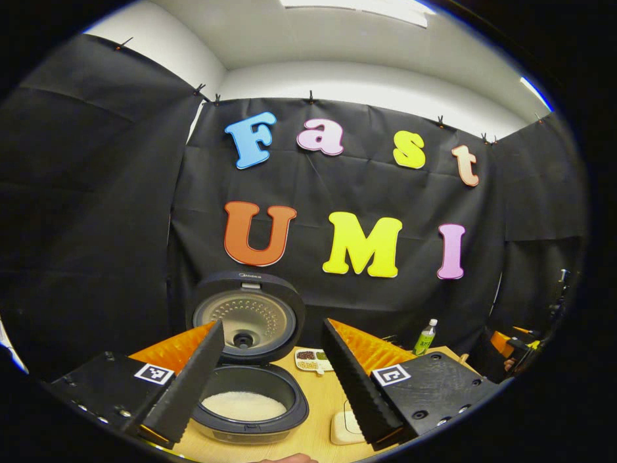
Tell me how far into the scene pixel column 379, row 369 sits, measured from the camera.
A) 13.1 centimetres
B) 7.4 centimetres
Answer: B) 7.4 centimetres
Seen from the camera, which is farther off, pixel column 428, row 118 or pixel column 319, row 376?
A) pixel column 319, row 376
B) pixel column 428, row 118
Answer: B) pixel column 428, row 118
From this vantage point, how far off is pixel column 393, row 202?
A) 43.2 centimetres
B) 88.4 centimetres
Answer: B) 88.4 centimetres
